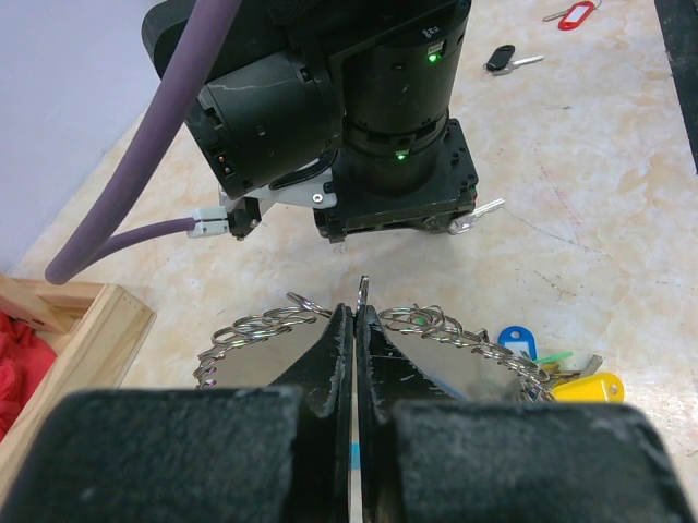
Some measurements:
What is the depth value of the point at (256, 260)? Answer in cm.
40 centimetres.
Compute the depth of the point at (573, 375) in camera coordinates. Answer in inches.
10 inches.
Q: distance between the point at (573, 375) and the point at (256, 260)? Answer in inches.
11 inches.
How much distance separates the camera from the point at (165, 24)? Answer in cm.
14 centimetres.
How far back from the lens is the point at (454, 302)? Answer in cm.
31 centimetres.
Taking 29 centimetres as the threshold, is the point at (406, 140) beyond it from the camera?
No.
